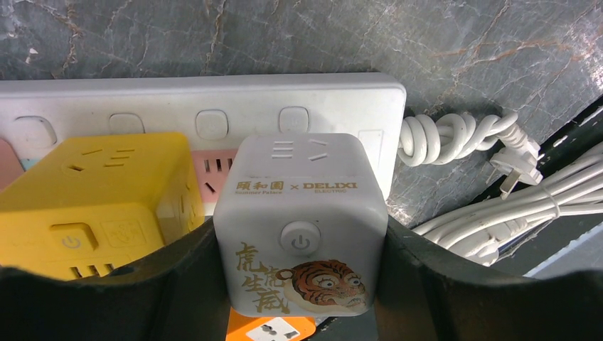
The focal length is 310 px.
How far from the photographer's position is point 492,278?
0.199 ft

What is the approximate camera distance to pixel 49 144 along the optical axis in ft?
0.487

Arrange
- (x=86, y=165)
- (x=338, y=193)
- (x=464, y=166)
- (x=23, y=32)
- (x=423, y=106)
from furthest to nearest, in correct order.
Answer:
1. (x=464, y=166)
2. (x=423, y=106)
3. (x=23, y=32)
4. (x=86, y=165)
5. (x=338, y=193)

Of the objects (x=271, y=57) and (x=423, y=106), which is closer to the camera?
(x=271, y=57)

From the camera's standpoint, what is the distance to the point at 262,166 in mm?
115

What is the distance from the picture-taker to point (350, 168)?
11.3cm

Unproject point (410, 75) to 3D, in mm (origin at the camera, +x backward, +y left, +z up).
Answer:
(-188, -64, 59)

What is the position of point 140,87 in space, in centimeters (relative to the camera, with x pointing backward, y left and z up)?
(-14.5, 7.9, 4.0)

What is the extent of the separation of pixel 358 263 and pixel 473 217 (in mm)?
167

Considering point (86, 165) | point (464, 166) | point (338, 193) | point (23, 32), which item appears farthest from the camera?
point (464, 166)

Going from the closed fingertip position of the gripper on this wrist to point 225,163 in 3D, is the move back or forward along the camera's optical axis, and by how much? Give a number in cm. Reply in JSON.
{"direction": "forward", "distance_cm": 1.9}

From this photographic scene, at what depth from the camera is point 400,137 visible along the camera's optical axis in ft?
0.601

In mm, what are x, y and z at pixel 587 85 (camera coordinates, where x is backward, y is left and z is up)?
(-207, -191, 59)

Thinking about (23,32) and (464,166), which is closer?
(23,32)

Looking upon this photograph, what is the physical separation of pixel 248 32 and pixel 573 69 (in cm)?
21.0

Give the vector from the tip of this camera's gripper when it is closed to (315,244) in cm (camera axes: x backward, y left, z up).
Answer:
(4.9, -0.5, -0.5)

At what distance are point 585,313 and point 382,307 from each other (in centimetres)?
8.3

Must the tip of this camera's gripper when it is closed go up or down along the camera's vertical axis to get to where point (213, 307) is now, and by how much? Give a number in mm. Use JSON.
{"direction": "down", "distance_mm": 26}

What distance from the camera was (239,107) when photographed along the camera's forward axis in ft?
0.504

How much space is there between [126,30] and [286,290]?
15.1 cm

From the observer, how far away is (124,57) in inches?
6.40

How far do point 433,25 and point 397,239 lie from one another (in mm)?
138

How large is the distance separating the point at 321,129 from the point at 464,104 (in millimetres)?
106

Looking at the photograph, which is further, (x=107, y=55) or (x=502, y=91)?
(x=502, y=91)

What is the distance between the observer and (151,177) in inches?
4.63

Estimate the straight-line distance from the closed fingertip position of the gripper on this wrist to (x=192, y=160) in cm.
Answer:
6.3

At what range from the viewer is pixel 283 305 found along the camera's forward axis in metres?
0.114
